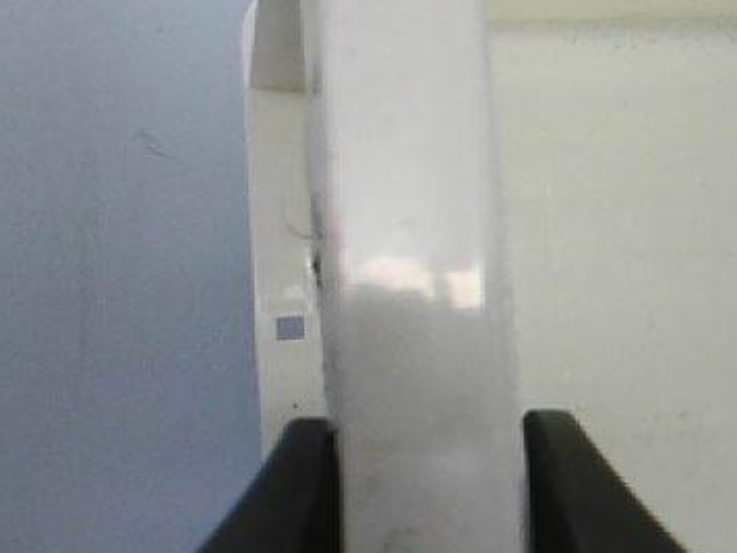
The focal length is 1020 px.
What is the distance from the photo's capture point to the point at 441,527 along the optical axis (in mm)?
90

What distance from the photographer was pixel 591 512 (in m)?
0.094

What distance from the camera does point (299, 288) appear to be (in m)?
0.325

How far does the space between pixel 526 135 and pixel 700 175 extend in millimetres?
57

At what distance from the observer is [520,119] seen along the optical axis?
325 millimetres

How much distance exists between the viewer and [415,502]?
9.1 cm

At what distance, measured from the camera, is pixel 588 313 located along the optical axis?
315mm

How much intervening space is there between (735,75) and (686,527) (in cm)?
15.9

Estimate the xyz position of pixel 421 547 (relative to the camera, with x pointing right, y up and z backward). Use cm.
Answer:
(0.5, -2.4, -9.0)

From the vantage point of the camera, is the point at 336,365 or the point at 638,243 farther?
the point at 638,243

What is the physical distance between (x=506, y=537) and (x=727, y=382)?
0.247m

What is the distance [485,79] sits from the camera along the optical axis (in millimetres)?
92

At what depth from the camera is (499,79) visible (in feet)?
1.080

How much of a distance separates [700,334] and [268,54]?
156 millimetres

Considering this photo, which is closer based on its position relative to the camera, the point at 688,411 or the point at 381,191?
the point at 381,191

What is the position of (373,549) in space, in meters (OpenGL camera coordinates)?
(0.001, -0.024, -0.090)

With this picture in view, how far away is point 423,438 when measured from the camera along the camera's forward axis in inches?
3.57

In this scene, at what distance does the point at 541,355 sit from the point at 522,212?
0.046 meters

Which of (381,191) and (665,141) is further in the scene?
(665,141)

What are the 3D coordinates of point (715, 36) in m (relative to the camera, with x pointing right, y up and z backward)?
(0.114, 0.079, -0.327)
